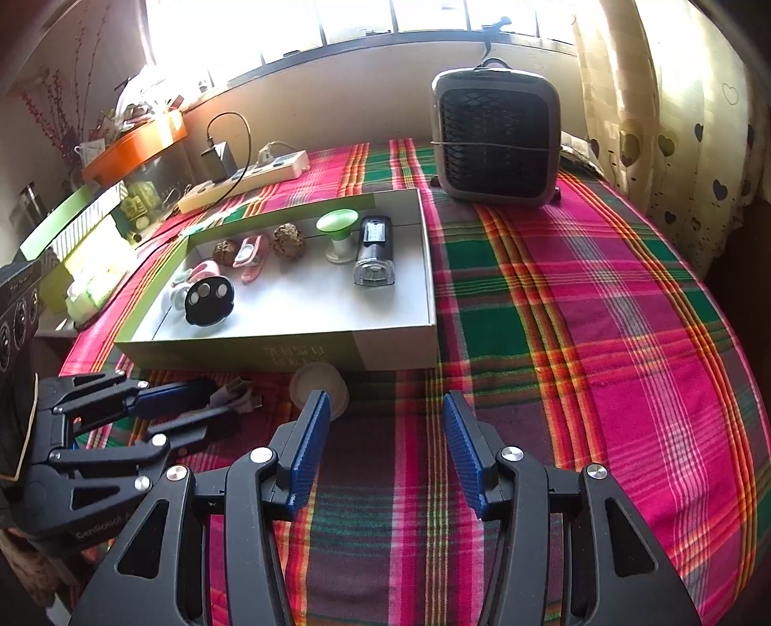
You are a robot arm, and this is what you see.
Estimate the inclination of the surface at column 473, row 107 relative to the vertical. 5 degrees
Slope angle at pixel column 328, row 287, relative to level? 1 degree
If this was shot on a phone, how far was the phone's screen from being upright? 47 degrees
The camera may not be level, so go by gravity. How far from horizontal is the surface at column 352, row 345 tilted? 89 degrees
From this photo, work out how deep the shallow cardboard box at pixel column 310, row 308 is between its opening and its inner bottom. 3.5 cm
